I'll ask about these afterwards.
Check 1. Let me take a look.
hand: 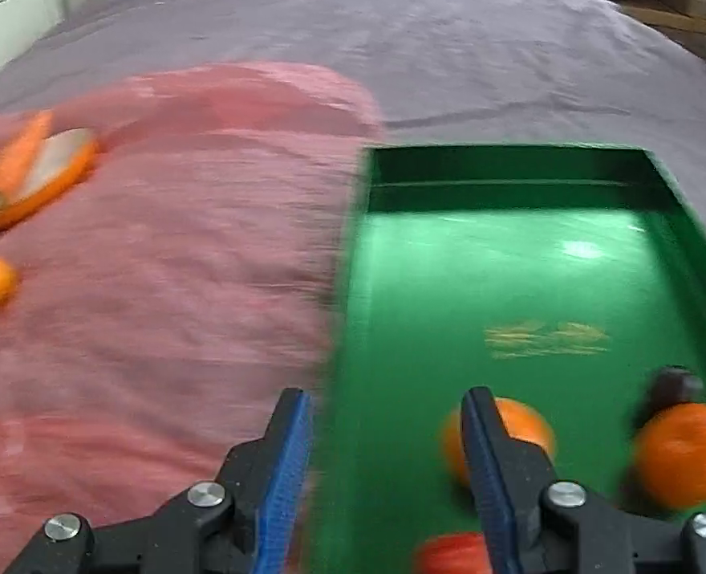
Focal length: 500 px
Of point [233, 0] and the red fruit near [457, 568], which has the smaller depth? The red fruit near [457, 568].
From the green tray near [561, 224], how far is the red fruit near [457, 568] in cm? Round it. ~24 centimetres.
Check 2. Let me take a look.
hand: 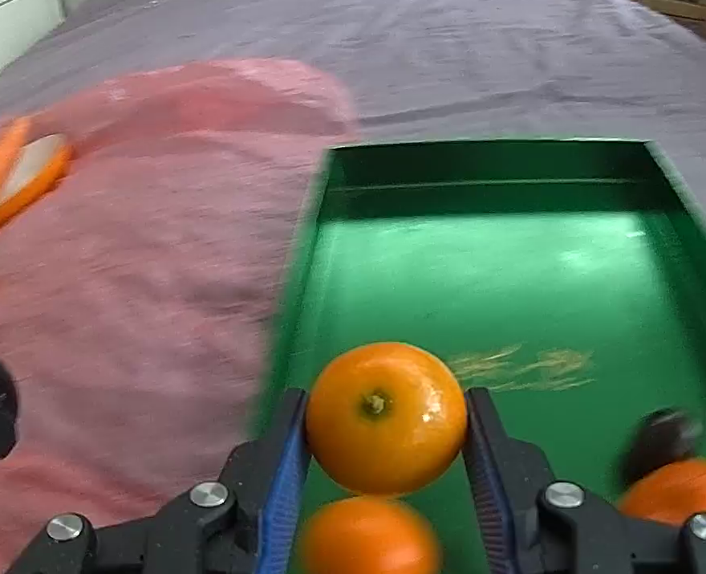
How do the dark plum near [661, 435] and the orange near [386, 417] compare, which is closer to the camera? The orange.
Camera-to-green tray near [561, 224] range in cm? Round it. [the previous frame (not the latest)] ~31 centimetres.
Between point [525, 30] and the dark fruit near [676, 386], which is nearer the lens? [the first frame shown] The dark fruit near [676, 386].
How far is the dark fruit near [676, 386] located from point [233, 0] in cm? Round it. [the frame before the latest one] ~104 centimetres.
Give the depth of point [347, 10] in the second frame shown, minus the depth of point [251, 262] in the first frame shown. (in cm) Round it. 38 centimetres.
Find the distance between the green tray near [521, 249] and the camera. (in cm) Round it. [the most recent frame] ~26 centimetres.
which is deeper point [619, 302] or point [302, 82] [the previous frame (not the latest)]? Point [302, 82].
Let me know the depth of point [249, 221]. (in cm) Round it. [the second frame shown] ~31 centimetres.
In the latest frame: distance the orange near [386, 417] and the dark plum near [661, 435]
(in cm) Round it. ~12 centimetres.
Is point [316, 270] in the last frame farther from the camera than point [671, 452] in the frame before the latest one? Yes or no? Yes.
